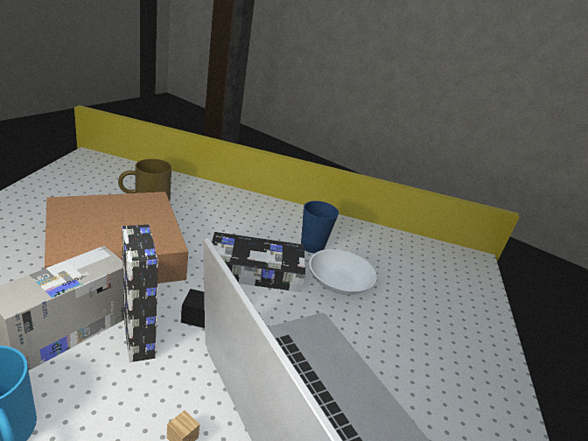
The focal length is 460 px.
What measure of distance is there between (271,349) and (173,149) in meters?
0.814

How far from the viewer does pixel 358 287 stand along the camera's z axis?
88.6 cm

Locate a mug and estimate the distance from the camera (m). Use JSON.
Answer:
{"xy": [150, 179], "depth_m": 0.978}

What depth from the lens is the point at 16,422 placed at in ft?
1.629

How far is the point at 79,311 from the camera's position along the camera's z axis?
2.065ft

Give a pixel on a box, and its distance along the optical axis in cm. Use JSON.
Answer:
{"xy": [139, 291], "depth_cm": 58.6}

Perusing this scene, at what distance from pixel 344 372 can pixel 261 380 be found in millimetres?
229

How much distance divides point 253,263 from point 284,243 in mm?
99

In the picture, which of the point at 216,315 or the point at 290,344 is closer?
the point at 216,315

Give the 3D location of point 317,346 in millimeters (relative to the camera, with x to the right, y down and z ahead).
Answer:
(36, 198, 726)

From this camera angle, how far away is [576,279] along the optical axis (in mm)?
2521

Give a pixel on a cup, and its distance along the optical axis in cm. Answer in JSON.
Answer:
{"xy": [317, 226], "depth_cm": 92.4}

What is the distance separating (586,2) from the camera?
225.0cm

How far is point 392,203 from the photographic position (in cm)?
109.1

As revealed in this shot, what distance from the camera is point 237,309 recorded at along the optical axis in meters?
0.519

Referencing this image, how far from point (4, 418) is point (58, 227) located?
39.2 cm

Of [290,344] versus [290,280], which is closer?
[290,344]

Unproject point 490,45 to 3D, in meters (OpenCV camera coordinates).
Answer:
(1.058, -0.942, 2.535)

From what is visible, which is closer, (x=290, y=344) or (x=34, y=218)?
(x=290, y=344)

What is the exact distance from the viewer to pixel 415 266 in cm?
99.5
